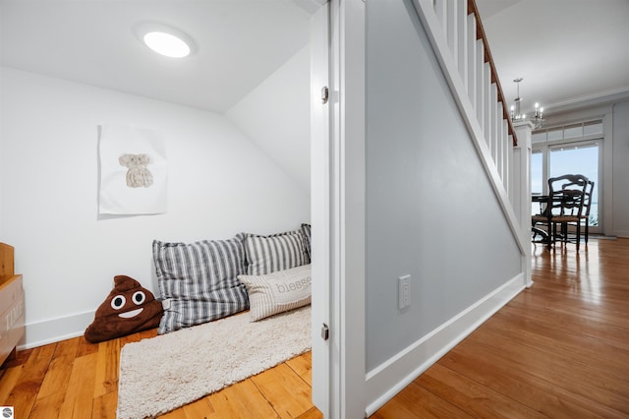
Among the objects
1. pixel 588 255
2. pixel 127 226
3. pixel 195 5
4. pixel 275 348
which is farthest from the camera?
pixel 588 255

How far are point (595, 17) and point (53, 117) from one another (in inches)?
187

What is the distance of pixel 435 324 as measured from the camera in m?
1.14

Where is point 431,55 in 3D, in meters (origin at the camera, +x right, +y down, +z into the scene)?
(0.52, -0.68, 1.11)

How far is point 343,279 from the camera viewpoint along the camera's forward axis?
0.78 meters

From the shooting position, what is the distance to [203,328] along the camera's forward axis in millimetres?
1567

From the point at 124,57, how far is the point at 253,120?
34.0 inches

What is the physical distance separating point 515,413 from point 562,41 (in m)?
4.05

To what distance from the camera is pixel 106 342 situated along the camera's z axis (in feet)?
4.76

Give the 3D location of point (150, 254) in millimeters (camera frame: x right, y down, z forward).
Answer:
(-1168, 319, 1797)

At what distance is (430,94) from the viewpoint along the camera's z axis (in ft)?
3.66

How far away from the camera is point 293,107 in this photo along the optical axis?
5.66ft

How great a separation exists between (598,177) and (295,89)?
6168 mm

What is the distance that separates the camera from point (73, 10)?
104 cm

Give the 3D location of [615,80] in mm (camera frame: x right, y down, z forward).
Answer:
(4669, -2003, 3900)

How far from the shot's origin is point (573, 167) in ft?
16.1

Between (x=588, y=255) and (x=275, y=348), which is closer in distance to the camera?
(x=275, y=348)

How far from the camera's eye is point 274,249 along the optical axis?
6.90 feet

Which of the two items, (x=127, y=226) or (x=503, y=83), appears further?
(x=503, y=83)

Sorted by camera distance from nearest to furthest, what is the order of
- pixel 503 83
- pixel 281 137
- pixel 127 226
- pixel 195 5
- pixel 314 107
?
pixel 314 107 → pixel 195 5 → pixel 127 226 → pixel 281 137 → pixel 503 83

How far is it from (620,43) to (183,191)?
16.9ft

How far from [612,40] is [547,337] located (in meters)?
3.90

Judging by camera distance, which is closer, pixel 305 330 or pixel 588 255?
pixel 305 330
